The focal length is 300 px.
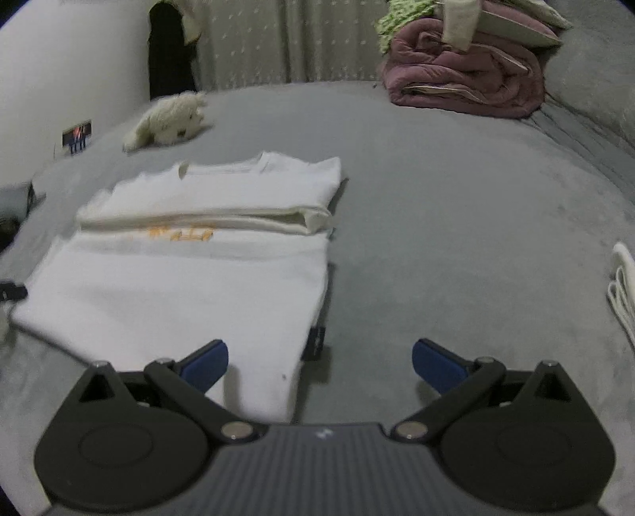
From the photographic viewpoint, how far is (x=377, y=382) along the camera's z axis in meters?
0.16

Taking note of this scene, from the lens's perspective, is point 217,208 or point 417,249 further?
point 217,208

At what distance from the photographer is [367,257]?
0.808ft

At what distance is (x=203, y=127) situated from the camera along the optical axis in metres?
0.67

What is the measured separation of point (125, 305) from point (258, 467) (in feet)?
0.74

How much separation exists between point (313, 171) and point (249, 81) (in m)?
2.49

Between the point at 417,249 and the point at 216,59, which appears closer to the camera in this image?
the point at 417,249

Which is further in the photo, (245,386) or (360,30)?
(360,30)

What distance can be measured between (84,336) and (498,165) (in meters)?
0.58

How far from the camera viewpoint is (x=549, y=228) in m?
0.27

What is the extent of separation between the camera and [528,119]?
2.251ft

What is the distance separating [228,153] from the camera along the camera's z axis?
48.3cm

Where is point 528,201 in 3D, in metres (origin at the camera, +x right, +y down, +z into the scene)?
(0.270, -0.095, 0.314)

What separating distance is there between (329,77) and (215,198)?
2.36 m

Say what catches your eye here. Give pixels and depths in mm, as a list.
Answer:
- small black tag (316, 343): 175 mm

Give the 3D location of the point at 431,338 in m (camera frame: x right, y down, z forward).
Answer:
(0.071, 0.043, 0.182)

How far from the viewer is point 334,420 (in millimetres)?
147

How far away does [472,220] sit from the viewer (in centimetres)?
28.3
